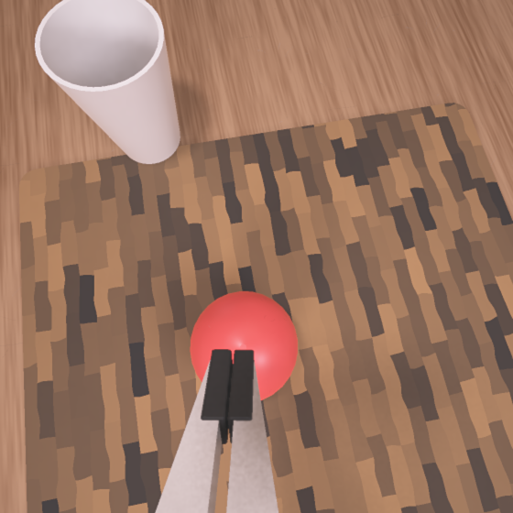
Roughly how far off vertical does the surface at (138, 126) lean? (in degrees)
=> 7 deg
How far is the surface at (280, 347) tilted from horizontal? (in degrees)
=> 38 deg
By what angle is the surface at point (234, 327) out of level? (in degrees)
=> 22 deg
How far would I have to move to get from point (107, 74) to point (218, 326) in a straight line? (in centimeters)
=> 22.2cm
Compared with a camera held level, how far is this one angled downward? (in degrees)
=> 77 deg
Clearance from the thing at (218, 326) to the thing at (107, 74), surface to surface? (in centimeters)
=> 13.9cm
